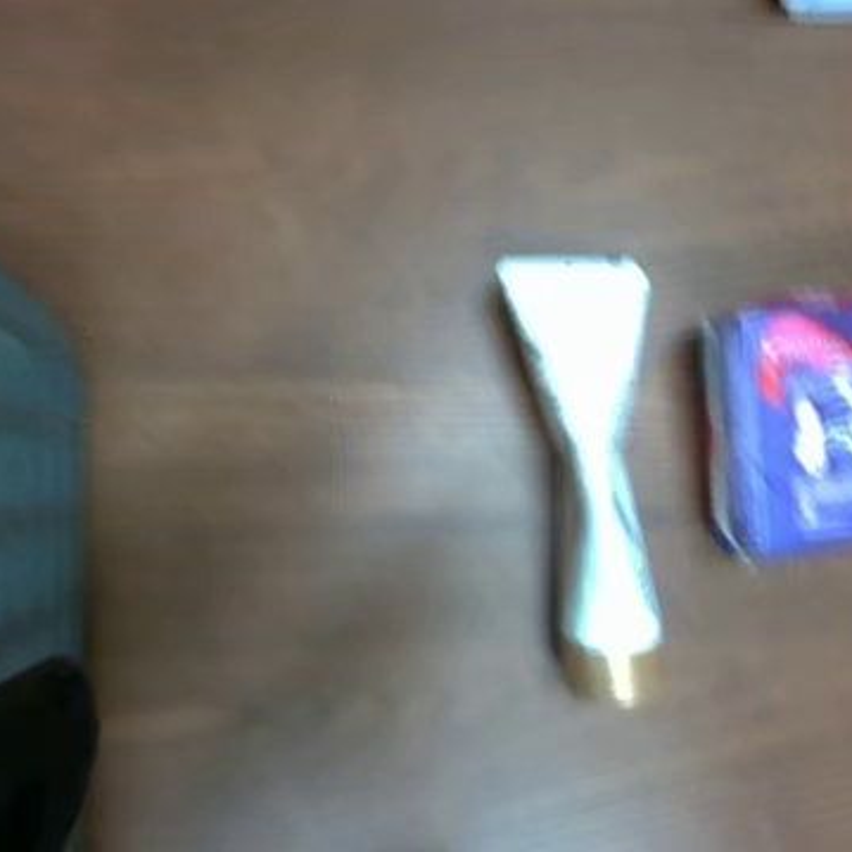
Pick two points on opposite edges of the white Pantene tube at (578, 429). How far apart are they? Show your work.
Actual size ~ 21.2 cm
Edges: (573, 257), (588, 696)
Size in the image = sqrt((588 - 573)**2 + (696 - 257)**2) = 439 px
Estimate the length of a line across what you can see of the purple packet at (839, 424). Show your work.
Actual size ~ 11.8 cm
Edges: (827, 295), (850, 538)
Size in the image = sqrt((850 - 827)**2 + (538 - 295)**2) = 244 px
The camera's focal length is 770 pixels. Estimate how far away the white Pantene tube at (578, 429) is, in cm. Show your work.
Distance = focal length * actual size / size in the image = 770 * 21.2 / 439 = 37.2 cm
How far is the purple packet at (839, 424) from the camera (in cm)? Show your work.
Distance = focal length * actual size / size in the image = 770 * 11.8 / 244 = 37.2 cm
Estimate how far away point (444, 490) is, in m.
0.400
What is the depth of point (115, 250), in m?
0.385
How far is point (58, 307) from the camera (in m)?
0.380
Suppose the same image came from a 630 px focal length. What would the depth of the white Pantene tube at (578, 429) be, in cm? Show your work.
Distance = focal length * actual size / size in the image = 630 * 21.2 / 439 = 30.4 cm
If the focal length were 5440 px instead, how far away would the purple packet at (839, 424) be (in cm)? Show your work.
Distance = focal length * actual size / size in the image = 5440 * 11.8 / 244 = 263.1 cm
